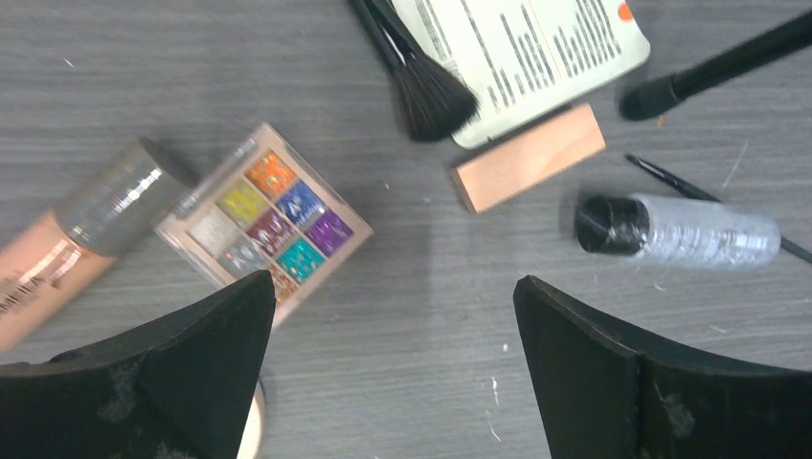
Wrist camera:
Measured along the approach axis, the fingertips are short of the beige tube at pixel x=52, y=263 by 1.5 cm.
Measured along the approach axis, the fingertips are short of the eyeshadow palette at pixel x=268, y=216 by 5.1 cm.
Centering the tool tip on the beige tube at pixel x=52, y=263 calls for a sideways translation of 13.7 cm left.
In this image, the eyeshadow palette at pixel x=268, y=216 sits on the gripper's left.
